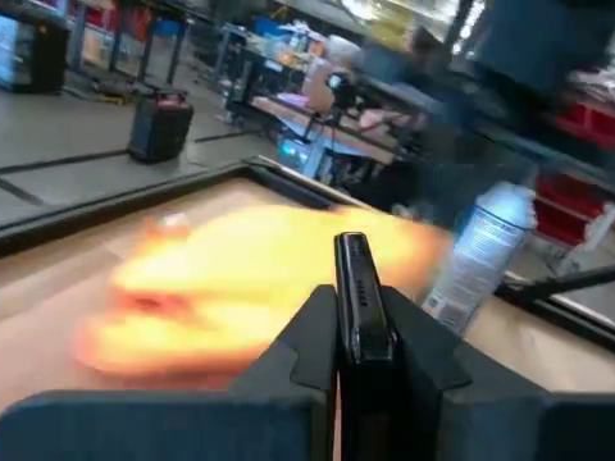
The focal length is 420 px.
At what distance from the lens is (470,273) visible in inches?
16.91

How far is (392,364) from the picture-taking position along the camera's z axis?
72 millimetres

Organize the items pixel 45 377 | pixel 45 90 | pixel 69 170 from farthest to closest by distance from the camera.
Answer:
1. pixel 45 90
2. pixel 69 170
3. pixel 45 377

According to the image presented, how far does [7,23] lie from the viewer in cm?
292.7

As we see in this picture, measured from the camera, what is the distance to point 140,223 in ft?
1.49

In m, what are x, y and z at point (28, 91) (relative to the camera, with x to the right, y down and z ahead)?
(-2.134, -1.065, 3.182)

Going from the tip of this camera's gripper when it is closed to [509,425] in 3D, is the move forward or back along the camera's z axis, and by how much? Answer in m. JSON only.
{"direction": "back", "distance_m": 0.066}

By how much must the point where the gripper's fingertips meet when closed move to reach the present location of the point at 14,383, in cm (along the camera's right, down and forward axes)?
(-17.9, 6.8, 12.7)

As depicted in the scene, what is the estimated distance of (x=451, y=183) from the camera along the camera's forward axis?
0.24m

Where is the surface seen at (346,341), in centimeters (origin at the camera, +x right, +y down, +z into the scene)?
(0.7, 2.0, 7.7)

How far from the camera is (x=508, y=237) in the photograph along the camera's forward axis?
1.340 ft

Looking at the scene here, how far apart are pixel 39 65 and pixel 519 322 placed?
3.76 m

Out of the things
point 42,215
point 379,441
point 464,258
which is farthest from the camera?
point 464,258

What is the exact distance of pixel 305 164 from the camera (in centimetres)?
234.8

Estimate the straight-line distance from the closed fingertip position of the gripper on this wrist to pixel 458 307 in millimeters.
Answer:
373

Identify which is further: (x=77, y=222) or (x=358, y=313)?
(x=77, y=222)

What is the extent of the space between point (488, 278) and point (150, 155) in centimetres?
271.1

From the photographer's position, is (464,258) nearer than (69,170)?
Yes

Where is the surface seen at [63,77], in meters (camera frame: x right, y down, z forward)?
(-1.995, -1.252, 3.397)

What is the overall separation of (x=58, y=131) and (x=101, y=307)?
291.9 cm

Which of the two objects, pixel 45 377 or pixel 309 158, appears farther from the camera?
pixel 309 158

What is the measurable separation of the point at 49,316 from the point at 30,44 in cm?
362.6

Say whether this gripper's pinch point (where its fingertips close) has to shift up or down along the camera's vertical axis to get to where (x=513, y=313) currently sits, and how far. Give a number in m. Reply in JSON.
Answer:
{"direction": "down", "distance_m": 0.106}

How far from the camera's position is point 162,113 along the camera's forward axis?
8.980ft

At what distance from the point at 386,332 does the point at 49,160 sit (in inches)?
105.67

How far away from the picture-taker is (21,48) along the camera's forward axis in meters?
3.01

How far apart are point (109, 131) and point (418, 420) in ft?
11.29
